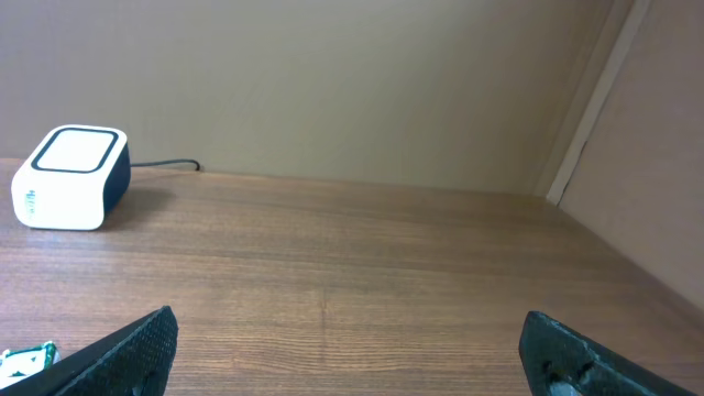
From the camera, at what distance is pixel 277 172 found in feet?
2.10

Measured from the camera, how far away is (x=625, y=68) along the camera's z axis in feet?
2.02

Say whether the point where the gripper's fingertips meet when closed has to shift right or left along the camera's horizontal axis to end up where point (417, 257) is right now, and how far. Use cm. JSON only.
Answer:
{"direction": "right", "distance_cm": 9.1}

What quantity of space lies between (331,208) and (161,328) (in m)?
0.47

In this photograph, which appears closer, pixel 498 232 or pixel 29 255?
pixel 29 255

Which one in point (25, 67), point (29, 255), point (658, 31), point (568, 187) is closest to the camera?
point (29, 255)

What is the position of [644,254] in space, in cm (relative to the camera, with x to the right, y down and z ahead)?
(46.3, 9.1, 55.4)

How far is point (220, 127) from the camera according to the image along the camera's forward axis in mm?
590

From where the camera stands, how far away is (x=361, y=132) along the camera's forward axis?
2.064 ft

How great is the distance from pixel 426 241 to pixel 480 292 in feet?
0.36

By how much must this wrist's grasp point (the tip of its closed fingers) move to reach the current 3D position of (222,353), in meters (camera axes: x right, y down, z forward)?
(-0.105, 0.096, 0.200)

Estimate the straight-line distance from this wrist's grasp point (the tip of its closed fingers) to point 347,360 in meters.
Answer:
0.24

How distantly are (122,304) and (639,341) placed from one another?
21.31 inches

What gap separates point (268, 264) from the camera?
411mm

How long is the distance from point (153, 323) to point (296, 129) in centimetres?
54.8

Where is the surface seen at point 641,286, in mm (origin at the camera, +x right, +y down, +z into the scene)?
(414, 127, 499)

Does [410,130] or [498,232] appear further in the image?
[410,130]

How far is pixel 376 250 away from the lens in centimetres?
47.5

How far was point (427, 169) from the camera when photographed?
2.235 ft

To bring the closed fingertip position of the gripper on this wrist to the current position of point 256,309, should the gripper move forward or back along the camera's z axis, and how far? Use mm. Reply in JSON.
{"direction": "forward", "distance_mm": 251}

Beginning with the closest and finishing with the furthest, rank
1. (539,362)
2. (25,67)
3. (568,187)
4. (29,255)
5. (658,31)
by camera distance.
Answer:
(539,362) < (29,255) < (25,67) < (658,31) < (568,187)

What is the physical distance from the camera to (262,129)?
0.60m

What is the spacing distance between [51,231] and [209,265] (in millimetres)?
190

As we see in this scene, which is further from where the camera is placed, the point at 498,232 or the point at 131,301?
the point at 498,232

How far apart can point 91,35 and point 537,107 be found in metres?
0.73

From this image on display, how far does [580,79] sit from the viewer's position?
0.65m

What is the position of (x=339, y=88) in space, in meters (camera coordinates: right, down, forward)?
(-0.016, -0.179, 0.591)
